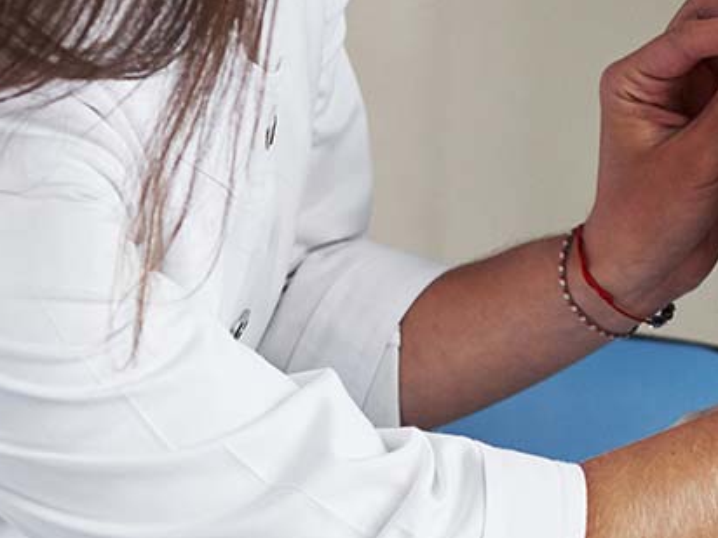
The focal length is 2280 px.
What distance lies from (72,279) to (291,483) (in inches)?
4.8

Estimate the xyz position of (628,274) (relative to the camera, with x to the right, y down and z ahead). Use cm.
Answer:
(16, 0, 136)

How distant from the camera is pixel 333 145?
153 cm

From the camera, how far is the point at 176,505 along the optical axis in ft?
3.01

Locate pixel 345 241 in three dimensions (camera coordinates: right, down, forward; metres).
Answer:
(-0.01, -0.02, 1.54)

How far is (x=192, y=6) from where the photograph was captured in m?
0.92

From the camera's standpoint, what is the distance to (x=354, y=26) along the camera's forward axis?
2.67 meters

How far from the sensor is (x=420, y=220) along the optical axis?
111 inches

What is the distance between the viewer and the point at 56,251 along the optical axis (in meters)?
0.91

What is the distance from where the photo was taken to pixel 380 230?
8.92 ft

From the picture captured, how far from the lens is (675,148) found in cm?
129

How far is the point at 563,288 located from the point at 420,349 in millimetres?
116

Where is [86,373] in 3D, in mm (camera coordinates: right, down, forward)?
(-108, 42, 907)

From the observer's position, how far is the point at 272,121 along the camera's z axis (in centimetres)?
125

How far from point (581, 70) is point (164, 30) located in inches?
81.5

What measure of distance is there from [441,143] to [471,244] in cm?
16

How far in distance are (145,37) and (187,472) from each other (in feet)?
0.58
